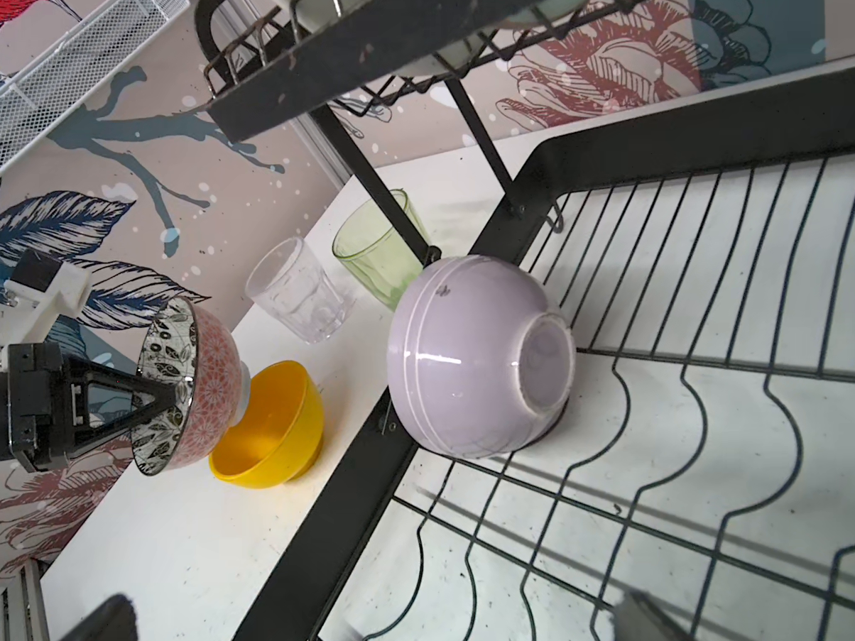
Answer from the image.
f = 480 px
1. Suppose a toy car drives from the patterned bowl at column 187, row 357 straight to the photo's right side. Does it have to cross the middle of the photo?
Yes.
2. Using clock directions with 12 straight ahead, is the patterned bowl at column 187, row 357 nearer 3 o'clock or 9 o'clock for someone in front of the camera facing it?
3 o'clock.
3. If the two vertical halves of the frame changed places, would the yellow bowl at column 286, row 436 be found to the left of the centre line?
No.
